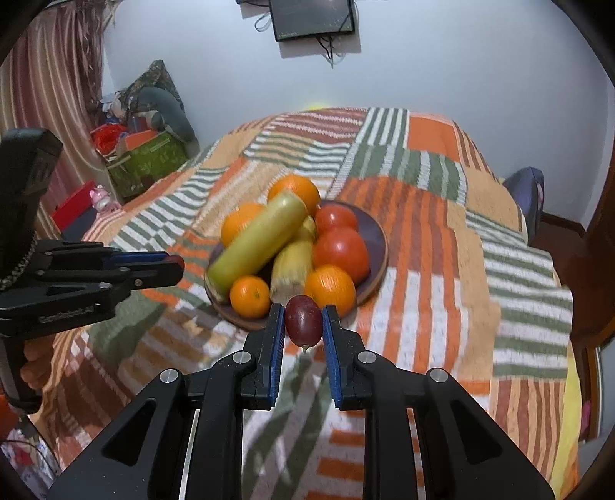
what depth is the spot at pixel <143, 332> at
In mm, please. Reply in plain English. Depth: 199 millimetres.
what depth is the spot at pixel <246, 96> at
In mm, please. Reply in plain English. Depth: 1137 millimetres.
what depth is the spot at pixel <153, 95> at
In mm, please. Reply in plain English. Depth: 1053 millimetres.
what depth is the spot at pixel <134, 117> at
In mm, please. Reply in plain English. Depth: 1081 millimetres.
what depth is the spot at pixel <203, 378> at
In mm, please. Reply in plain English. Depth: 68 millimetres.
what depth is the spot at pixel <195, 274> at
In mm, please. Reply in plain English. Depth: 254 millimetres.
